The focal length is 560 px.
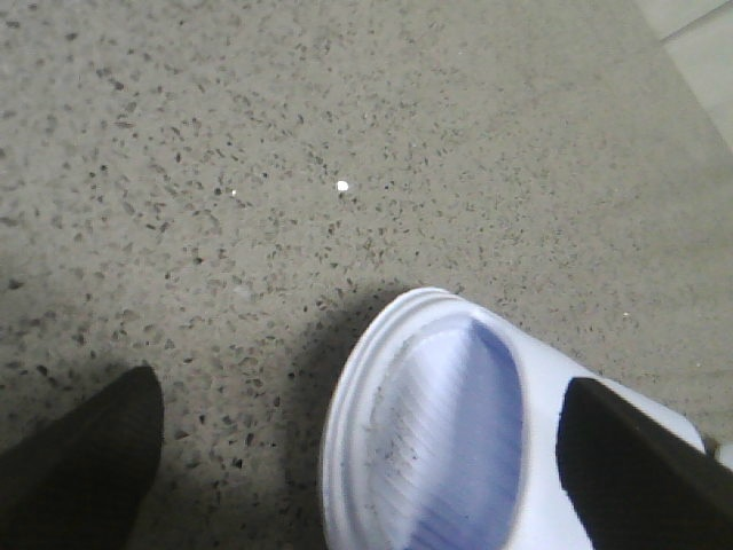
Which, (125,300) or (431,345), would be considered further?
(431,345)

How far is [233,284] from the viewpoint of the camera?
6.07 inches

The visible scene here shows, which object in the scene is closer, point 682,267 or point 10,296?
point 10,296

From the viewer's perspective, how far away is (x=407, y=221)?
0.687ft

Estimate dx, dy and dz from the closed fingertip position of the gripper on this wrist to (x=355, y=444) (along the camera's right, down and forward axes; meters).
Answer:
(-0.002, 0.012, 0.015)

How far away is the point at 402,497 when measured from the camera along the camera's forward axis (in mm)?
149

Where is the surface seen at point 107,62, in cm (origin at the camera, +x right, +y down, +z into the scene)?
(-6.8, -4.9, 14.8)

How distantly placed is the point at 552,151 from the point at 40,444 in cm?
27.9

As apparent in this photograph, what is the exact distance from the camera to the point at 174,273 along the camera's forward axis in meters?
0.144

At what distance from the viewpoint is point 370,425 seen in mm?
134

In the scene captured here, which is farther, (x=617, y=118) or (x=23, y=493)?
(x=617, y=118)

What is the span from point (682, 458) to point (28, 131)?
14.5cm

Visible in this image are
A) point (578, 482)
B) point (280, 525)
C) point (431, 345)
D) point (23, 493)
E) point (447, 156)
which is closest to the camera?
point (23, 493)

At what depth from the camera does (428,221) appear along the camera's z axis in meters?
0.218

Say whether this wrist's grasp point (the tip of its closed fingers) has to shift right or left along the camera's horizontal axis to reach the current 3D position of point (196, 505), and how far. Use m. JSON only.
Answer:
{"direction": "left", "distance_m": 0.039}

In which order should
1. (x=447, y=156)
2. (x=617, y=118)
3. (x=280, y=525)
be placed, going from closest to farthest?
(x=280, y=525) < (x=447, y=156) < (x=617, y=118)

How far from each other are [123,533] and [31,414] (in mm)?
38

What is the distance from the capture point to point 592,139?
34.4 centimetres

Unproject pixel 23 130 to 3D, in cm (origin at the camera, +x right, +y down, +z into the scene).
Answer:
(-7.8, -2.8, 13.0)

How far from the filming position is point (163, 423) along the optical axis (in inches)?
4.19

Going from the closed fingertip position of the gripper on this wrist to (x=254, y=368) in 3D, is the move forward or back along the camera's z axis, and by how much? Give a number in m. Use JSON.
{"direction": "forward", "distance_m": 0.036}

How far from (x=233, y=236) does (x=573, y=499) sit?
105 mm

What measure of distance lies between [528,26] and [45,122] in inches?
10.78

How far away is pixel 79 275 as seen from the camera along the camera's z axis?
129 mm

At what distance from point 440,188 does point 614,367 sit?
5.44 inches

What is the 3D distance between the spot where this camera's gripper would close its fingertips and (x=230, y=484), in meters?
0.047

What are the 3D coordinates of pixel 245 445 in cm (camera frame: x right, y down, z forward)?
(-3.1, 4.9, 14.4)
